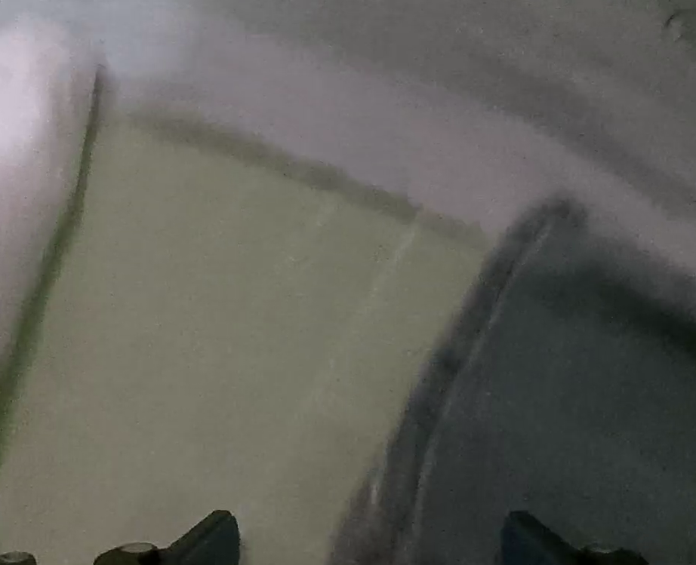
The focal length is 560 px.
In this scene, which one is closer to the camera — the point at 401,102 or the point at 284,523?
the point at 284,523

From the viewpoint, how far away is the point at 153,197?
249mm

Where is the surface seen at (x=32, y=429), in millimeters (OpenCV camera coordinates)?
(-110, 46, 170)

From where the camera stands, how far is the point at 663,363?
209 millimetres

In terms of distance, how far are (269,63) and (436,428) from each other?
0.211m

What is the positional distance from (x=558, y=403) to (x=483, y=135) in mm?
146

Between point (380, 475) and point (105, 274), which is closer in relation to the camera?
point (380, 475)

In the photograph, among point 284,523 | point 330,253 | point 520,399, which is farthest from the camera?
point 330,253

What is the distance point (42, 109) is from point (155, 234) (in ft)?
0.321

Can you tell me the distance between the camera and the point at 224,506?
16.0 centimetres

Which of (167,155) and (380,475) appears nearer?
(380,475)

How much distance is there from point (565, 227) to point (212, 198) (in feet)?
0.536

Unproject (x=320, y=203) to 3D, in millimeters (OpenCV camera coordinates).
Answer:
(-12, -36, 254)

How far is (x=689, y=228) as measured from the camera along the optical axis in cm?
25.7

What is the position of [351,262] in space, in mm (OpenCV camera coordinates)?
(1, -8, 233)

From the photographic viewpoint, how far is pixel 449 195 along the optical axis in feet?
0.861

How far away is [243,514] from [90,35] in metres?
0.290

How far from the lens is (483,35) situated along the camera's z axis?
25.4 centimetres

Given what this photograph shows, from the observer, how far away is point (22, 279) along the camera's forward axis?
20.6cm

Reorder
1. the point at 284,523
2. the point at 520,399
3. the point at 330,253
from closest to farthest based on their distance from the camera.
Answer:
the point at 284,523 < the point at 520,399 < the point at 330,253

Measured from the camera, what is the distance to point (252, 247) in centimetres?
23.3

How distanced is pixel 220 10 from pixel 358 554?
278 mm

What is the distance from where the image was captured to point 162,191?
9.90 inches
